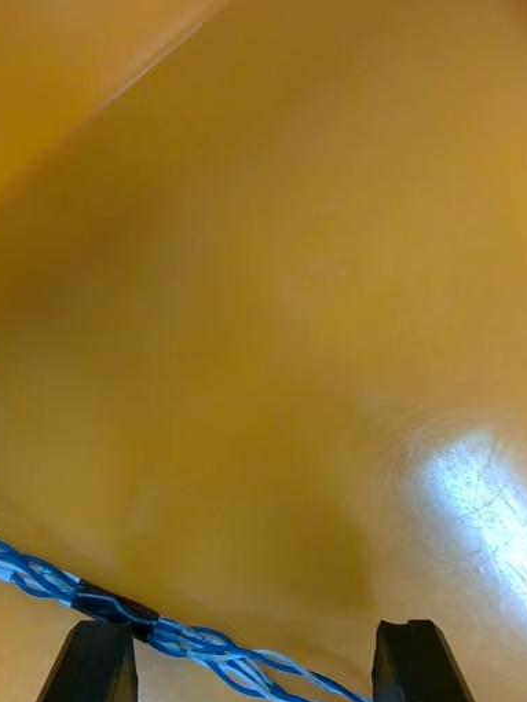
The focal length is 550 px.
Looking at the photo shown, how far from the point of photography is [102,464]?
11.0 cm

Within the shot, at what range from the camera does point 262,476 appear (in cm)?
11.2

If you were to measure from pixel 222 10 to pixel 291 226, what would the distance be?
0.129 feet

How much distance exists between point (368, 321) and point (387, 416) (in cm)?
2.0

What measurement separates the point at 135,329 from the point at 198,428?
0.02 metres

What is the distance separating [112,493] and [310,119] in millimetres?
83

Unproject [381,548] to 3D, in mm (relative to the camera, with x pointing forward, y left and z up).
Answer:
(115, -25, -42)

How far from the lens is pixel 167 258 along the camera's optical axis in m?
0.10

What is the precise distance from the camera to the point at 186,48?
3.89 inches

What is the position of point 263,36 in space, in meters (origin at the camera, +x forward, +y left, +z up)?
(0.099, 0.000, 0.056)

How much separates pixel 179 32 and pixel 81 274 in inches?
1.84

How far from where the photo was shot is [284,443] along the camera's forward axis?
0.364 feet

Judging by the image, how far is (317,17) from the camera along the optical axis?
99 millimetres

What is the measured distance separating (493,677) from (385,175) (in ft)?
0.37

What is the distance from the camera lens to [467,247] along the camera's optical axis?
0.11 m

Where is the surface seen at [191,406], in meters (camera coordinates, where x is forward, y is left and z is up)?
(0.109, 0.014, -0.011)

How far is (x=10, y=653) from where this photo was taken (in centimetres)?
11.6

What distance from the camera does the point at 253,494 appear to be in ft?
0.37
